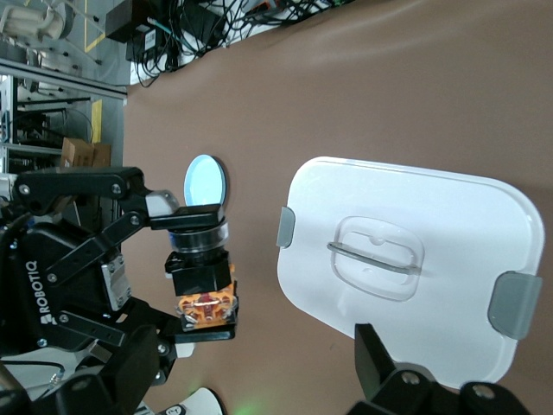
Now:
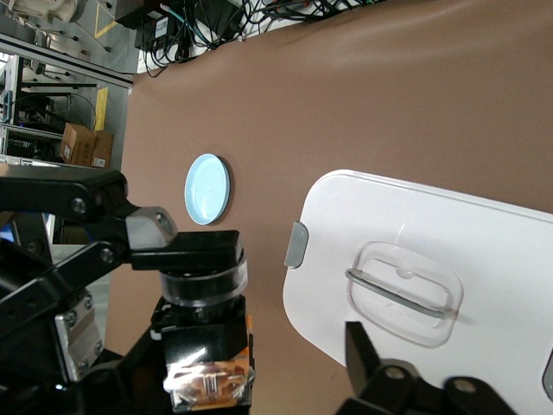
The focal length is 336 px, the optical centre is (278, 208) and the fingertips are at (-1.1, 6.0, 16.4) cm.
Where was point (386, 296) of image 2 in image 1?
[363, 261]
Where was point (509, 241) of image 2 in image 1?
[457, 204]
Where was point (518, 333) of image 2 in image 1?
[468, 279]
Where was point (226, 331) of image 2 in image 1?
[215, 271]
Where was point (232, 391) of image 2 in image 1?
[222, 314]
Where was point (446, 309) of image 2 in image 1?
[411, 267]
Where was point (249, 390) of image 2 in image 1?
[234, 314]
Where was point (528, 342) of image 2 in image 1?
[476, 285]
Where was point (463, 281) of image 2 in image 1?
[423, 241]
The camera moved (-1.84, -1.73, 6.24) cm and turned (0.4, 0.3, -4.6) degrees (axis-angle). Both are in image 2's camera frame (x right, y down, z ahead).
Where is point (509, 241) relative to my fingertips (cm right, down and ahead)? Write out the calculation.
In image 1: (457, 204)
Lens distortion: small
Corrected for the turn = (457, 204) rotated by (-0.4, -0.3, 4.6) degrees = (454, 221)
Parallax in x = 454 − 509 = -55 px
Pixels from centre = 454 − 278 = 176 px
Depth = (focal length × move right − pixels from centre × move ahead) / parallax = (336 × (-1.84) − 176 × 6.24) / (-55) = (-618.24 − 1098.24) / (-55) = -1716.48 / (-55) = 31.2 cm
Right of the camera ≈ 21.7 cm
Down from the camera ≈ 3.1 cm
Offset = (right, down, depth) − fingertips = (21.7, 3.1, 31.2) − (-1.1, 6.0, 16.4) = (22.8, -2.9, 14.8) cm
Between the fingers? no
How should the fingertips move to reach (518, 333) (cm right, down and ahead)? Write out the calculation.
In image 1: (468, 279)
Lens distortion: small
Corrected for the turn = (468, 279) rotated by (-0.4, -0.3, 4.6) degrees = (460, 296)
Parallax in x = 460 − 518 = -58 px
Pixels from centre = 460 − 278 = 182 px
Depth = (focal length × move right − pixels from centre × move ahead) / parallax = (336 × (-1.84) − 182 × 6.24) / (-58) = (-618.24 − 1135.68) / (-58) = -1753.92 / (-58) = 30.2 cm
Right of the camera ≈ 21.9 cm
Down from the camera ≈ 11.4 cm
Offset = (right, down, depth) − fingertips = (21.9, 11.4, 30.2) − (-1.1, 6.0, 16.4) = (23.0, 5.4, 13.8) cm
Between the fingers? no
